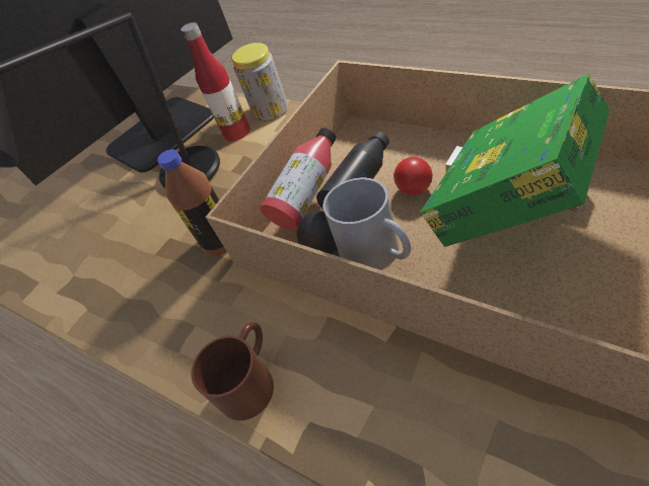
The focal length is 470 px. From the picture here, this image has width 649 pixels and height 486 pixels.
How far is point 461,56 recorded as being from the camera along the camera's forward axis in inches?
92.07

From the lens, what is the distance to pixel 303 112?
79.5cm

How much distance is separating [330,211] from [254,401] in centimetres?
25.7

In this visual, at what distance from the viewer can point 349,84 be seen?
0.875 meters

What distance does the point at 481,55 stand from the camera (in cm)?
230.7

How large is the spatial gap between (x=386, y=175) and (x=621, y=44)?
197.0 centimetres

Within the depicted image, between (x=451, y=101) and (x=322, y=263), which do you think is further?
(x=451, y=101)

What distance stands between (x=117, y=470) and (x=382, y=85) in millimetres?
1327

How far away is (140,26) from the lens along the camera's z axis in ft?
3.028

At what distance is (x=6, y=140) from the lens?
52.6 cm

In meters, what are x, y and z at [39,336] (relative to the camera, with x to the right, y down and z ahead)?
(-1.099, 0.361, 1.798)

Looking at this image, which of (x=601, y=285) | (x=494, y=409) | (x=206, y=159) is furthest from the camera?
(x=206, y=159)

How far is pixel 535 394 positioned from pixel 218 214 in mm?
473

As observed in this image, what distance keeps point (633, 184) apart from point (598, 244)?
126 mm

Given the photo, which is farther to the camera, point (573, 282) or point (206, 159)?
point (206, 159)

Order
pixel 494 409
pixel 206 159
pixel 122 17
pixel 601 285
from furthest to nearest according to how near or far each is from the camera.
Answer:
pixel 206 159 > pixel 122 17 > pixel 601 285 > pixel 494 409

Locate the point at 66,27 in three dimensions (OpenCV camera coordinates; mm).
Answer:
(-456, -381, 826)

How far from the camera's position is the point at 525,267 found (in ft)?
2.075

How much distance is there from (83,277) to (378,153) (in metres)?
0.552

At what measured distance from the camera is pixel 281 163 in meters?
0.779

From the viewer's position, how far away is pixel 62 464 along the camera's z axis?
144.7cm

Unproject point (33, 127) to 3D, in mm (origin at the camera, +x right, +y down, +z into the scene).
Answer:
(-528, -211, 848)
